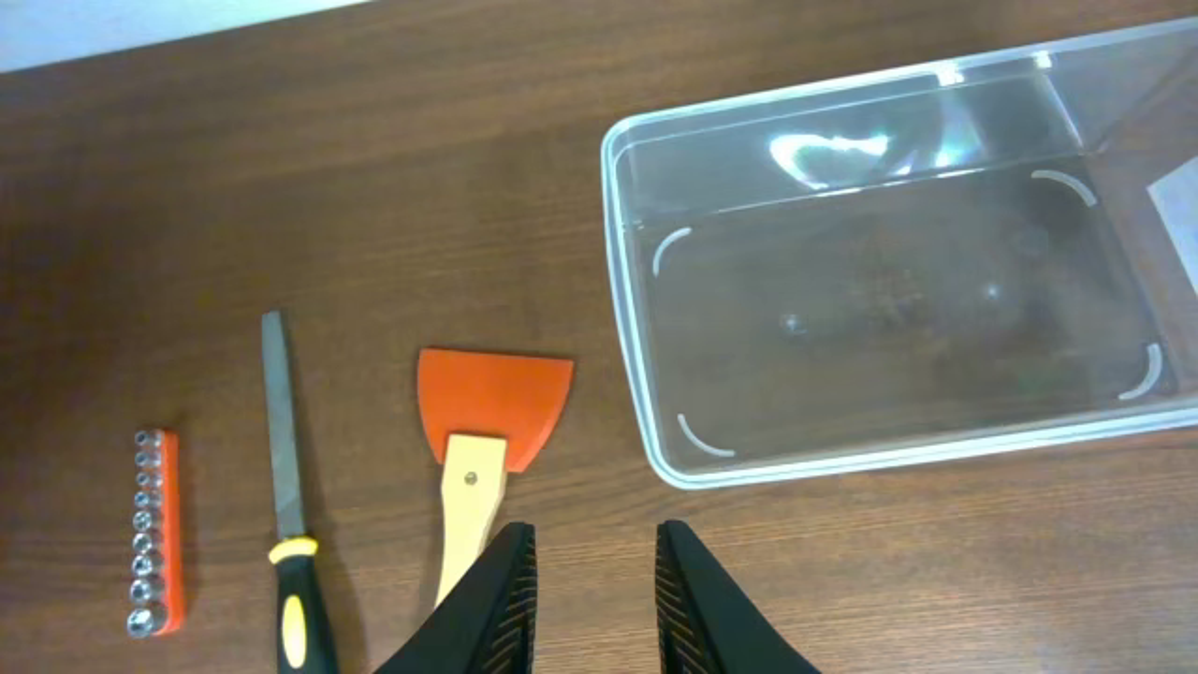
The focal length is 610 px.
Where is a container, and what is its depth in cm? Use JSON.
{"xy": [905, 234], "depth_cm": 37.8}
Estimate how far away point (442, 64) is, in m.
0.46
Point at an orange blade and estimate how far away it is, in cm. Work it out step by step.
Pixel: (493, 394)
Endpoints: (420, 405), (558, 417)
Span in pixels = √((558 - 420)² + (417 - 405)²) = 139 px
Physical span ≈ 8.6 cm
Depth = focal length · physical span / span in pixels = 610 · 8.6 / 139 = 37.7 cm
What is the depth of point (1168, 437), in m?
0.33
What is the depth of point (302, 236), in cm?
42.7
